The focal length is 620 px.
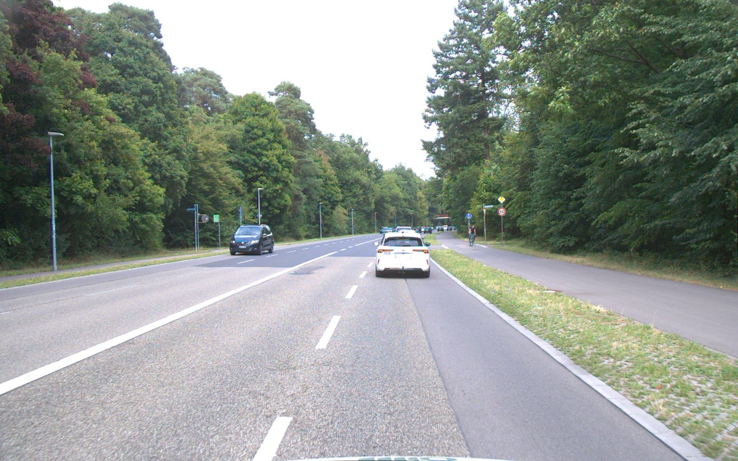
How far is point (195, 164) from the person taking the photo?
52778mm

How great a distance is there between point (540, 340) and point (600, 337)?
2.64 ft

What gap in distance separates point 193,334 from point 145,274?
13084 millimetres

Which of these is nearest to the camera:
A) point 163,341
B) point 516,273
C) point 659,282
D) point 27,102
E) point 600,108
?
point 163,341

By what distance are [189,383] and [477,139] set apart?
65490 mm

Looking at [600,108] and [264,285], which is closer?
[264,285]

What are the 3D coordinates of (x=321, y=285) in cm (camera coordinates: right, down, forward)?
(-149, 153, 1711)

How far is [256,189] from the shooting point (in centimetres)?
6712

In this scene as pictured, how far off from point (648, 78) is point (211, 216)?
137 feet

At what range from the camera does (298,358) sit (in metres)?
7.35

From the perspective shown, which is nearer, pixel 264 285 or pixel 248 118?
pixel 264 285

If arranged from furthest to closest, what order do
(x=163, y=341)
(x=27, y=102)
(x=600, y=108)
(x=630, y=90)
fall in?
(x=27, y=102), (x=600, y=108), (x=630, y=90), (x=163, y=341)

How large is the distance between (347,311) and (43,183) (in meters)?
23.8

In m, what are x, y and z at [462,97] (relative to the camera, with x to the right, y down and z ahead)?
(9.85, -13.99, 70.06)

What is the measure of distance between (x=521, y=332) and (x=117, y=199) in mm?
28112

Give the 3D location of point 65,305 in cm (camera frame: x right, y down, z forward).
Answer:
(-612, 148, 1227)

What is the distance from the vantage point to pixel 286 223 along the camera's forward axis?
242 ft

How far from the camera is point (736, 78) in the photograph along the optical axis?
15588mm

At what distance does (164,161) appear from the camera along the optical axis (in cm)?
4148

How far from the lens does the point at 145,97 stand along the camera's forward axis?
42419 millimetres

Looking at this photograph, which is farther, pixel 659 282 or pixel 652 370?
pixel 659 282

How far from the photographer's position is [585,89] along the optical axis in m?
22.3

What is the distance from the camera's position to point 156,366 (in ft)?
22.5
